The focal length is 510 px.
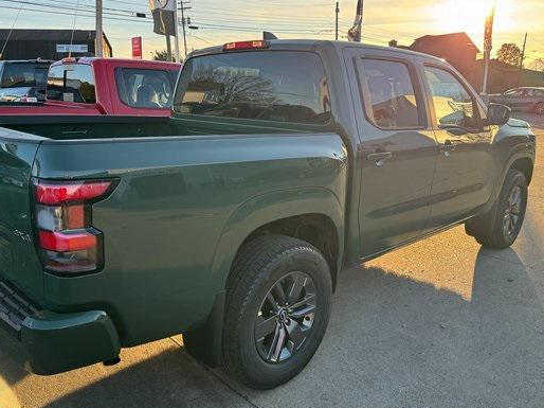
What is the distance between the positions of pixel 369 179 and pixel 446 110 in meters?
1.25

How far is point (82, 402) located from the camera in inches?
105

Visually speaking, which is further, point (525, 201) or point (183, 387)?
point (525, 201)

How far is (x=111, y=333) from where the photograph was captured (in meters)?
2.05

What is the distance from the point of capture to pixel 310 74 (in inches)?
129

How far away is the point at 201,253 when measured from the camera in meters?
2.28

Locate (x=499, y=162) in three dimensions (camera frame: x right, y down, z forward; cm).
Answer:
(209, -38, 482)

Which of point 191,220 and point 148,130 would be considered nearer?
point 191,220

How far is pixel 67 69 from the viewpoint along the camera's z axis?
6878 mm

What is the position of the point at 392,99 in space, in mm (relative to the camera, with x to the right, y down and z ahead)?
(834, -730, 3608)

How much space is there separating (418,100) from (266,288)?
6.61ft

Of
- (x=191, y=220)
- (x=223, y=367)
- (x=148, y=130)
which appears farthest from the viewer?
(x=148, y=130)

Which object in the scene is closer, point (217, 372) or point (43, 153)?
point (43, 153)

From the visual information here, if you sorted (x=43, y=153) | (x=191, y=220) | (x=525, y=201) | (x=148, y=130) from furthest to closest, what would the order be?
(x=525, y=201) → (x=148, y=130) → (x=191, y=220) → (x=43, y=153)

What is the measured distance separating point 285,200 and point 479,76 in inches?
2274

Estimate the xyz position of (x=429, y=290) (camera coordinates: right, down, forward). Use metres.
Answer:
(1.30, 0.72, 4.33)

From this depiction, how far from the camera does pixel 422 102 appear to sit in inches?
152

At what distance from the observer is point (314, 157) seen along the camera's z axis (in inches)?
113

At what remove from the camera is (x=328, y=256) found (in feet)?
10.7

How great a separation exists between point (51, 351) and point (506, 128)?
4.44 meters

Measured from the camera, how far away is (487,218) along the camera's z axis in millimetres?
5100

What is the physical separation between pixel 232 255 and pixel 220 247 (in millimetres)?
111

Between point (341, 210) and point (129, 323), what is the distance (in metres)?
1.49
